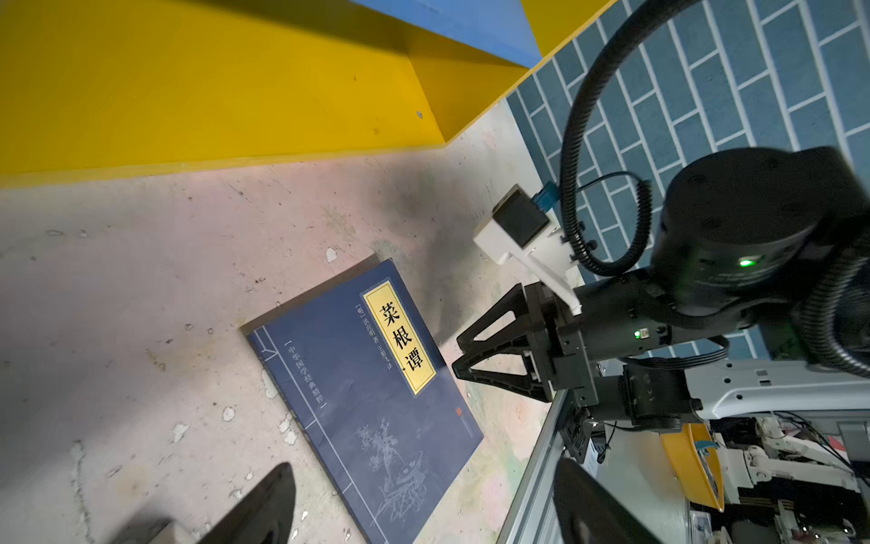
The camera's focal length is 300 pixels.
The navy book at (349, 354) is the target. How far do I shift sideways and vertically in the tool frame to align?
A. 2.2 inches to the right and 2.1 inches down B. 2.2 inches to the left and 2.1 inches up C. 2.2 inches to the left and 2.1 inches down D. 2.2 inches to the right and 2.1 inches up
C
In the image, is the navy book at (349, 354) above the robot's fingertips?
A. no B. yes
B
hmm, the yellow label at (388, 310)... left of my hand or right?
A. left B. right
A
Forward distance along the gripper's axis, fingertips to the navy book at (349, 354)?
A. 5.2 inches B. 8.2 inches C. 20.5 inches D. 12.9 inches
A
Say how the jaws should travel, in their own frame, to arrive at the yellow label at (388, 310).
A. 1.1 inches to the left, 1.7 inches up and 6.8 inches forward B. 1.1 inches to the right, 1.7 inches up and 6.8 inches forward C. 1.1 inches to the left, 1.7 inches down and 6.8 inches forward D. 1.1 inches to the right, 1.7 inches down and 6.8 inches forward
C
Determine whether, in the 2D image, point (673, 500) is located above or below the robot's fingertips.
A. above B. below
B
